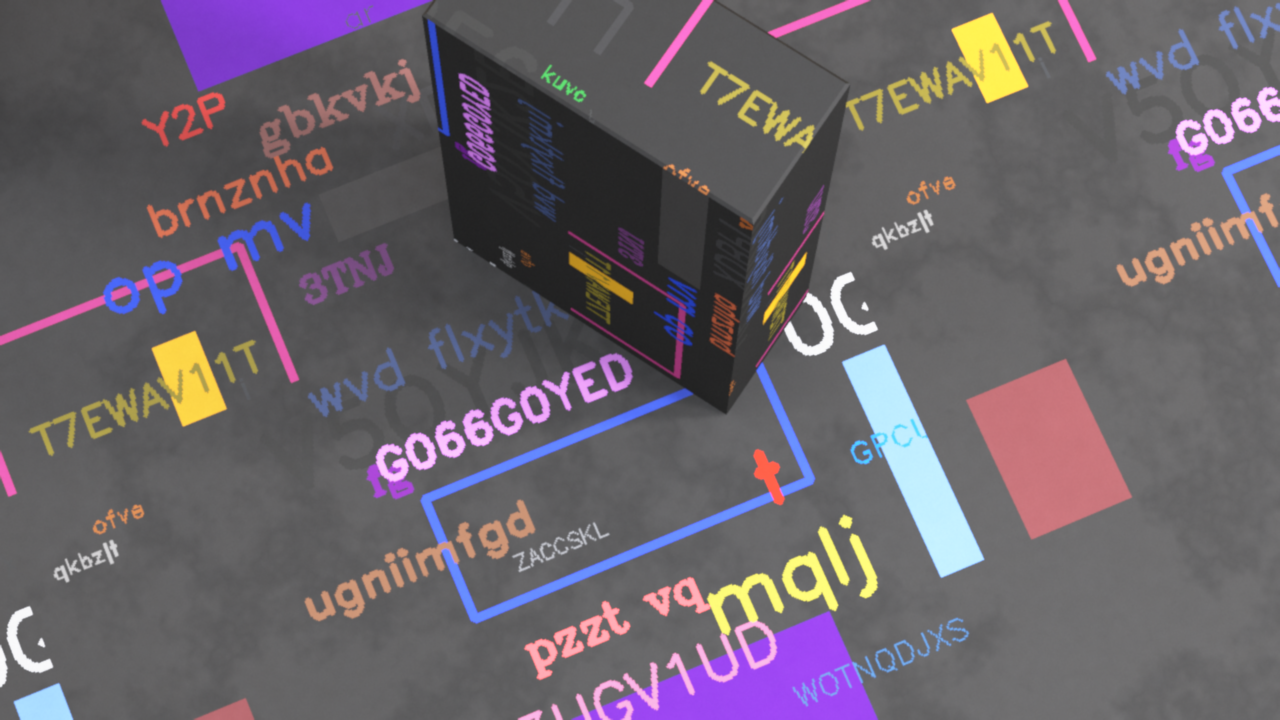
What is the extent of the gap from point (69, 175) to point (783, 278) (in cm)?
21.2

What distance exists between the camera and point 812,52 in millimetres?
923

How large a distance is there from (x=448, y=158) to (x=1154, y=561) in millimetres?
221

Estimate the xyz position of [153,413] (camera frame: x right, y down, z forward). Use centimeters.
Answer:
(-13.3, 1.5, 89.2)

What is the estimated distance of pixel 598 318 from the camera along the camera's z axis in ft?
2.906

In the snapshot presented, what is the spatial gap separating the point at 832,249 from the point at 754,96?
0.171 m

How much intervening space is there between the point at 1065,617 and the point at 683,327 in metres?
0.135

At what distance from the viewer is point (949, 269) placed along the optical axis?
35.68 inches

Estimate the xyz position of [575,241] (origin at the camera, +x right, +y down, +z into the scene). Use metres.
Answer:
(-0.016, -0.030, 0.833)

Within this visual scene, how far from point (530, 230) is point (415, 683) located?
126 mm

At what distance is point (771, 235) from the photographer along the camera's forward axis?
0.770 meters

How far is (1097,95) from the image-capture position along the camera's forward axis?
92.1cm

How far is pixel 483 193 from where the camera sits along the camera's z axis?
846 millimetres

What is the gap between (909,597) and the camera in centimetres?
88.1

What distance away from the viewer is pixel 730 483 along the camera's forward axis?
2.916 ft

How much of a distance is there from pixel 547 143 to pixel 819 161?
6.4 centimetres

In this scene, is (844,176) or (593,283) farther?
(844,176)

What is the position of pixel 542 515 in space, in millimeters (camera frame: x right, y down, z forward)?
(-26, 42, 886)

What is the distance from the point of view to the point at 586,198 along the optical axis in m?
0.794
